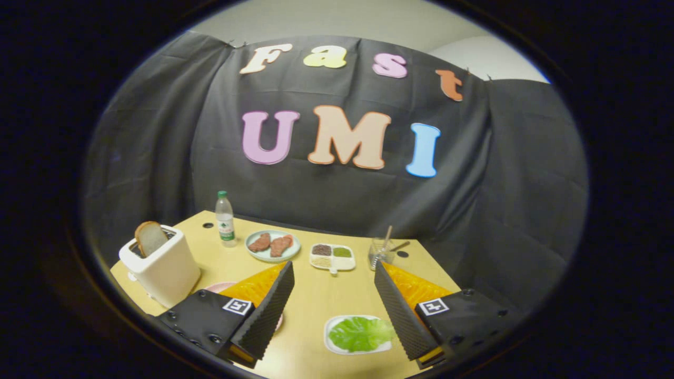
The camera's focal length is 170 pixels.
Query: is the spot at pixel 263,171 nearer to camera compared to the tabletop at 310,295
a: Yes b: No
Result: b: No
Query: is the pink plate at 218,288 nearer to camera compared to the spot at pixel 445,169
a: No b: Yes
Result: b: Yes
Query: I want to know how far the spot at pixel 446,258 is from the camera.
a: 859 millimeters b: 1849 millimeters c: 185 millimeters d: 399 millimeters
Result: a: 859 millimeters
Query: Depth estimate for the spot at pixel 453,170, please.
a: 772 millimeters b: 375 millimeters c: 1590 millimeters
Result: a: 772 millimeters
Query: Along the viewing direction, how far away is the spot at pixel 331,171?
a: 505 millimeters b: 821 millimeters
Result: b: 821 millimeters
